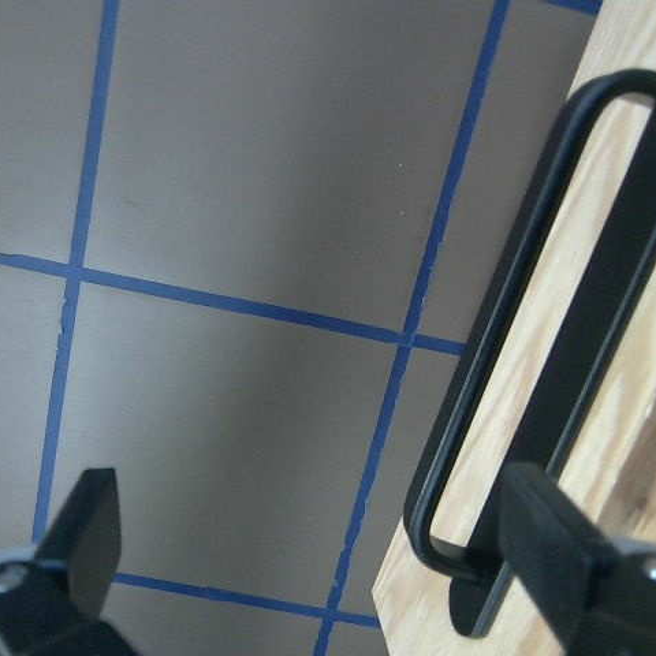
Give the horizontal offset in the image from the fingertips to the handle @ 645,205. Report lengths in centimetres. right by 10.8
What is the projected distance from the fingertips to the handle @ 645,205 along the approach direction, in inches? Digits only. 2.4
